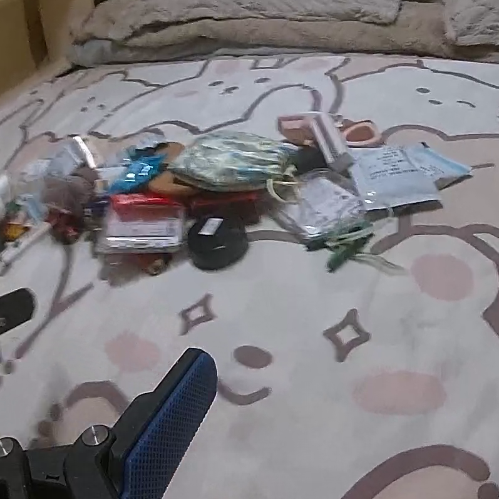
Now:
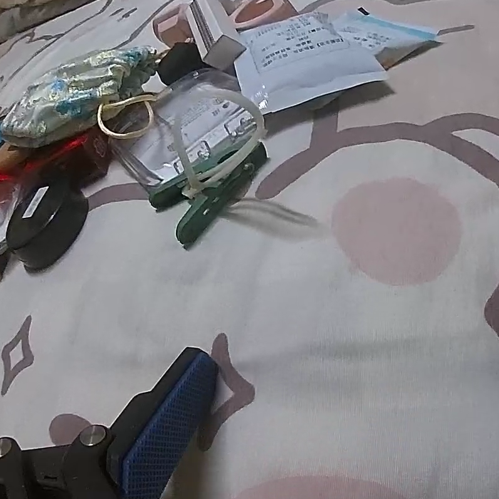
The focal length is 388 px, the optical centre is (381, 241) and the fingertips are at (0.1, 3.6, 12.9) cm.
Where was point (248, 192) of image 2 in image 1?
[365, 249]
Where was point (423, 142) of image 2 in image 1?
[457, 237]
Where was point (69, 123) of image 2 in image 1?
[244, 183]
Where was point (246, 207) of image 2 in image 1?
[365, 256]
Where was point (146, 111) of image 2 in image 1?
[294, 189]
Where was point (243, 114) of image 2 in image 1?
[357, 205]
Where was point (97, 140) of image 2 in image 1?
[258, 198]
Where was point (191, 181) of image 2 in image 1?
[332, 238]
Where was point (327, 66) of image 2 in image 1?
[408, 186]
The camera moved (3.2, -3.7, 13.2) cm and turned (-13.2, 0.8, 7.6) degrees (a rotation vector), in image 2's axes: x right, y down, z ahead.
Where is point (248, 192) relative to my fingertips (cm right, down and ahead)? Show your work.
Match in image 1: (365, 249)
Lens distortion: small
Corrected for the turn = (365, 249) rotated by (13.2, -0.8, -7.6) degrees = (354, 161)
Disparity in x = 354 - 248 = 106 px
Pixels from centre = 354 - 381 = -27 px
Depth = (focal length * move right - pixels from centre * move ahead) / disparity = (388 * 3.2 - (-27) * 13.2) / 106 = (1241.6 - (-356.4)) / 106 = 1598 / 106 = 15.1 cm
Right of the camera: about -5.4 cm
Down from the camera: about -2.0 cm
Offset = (right, down, depth) - fingertips = (-5.4, -2.0, 15.1) - (0.1, 3.6, 12.9) = (-5.5, -5.6, 2.2) cm
If I closed now, would that point be between the fingertips? no
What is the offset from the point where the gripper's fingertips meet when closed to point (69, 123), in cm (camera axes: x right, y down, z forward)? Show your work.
Match in image 1: (244, 183)
Lens distortion: too large to triangulate
Estimated depth: about 13.7 cm
Right of the camera: about -15.3 cm
Down from the camera: about -5.8 cm
Offset = (right, down, depth) - fingertips = (-15.3, -5.8, 13.7) - (0.1, 3.6, 12.9) = (-15.4, -9.4, 0.8) cm
If I closed now, would that point be between the fingertips? no
